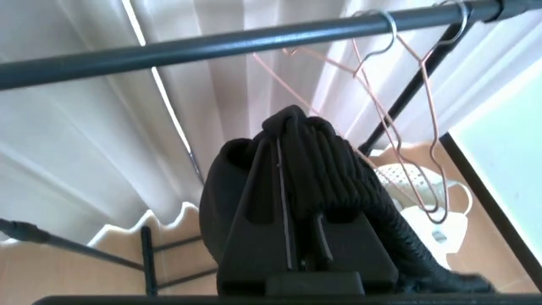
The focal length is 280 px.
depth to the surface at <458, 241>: 1.065 m
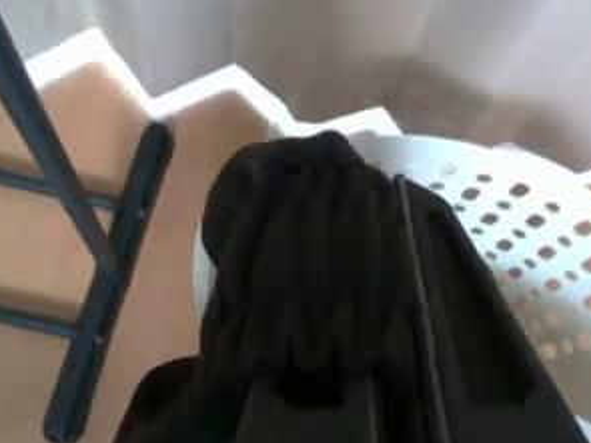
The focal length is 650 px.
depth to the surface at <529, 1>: 0.642 m
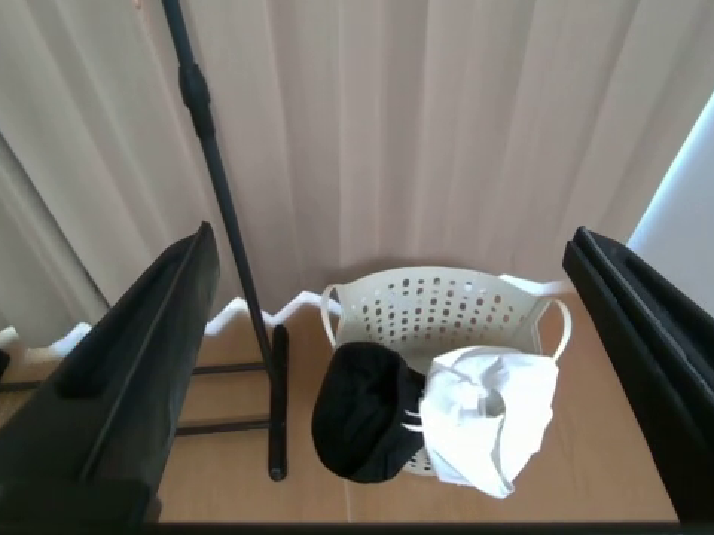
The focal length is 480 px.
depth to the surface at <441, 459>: 0.796 m
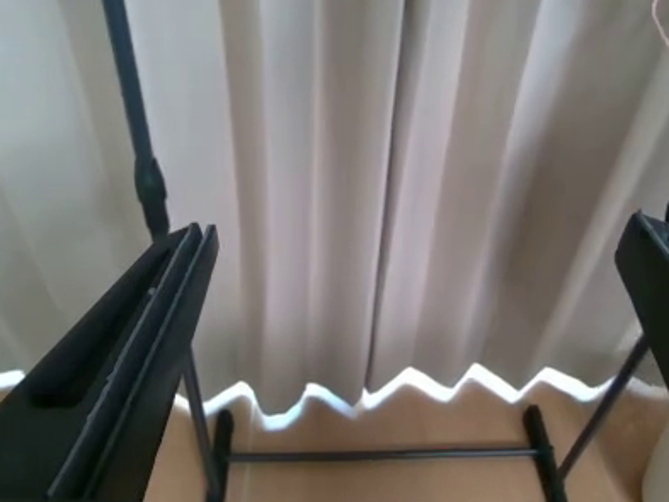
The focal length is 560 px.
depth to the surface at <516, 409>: 1.428 m
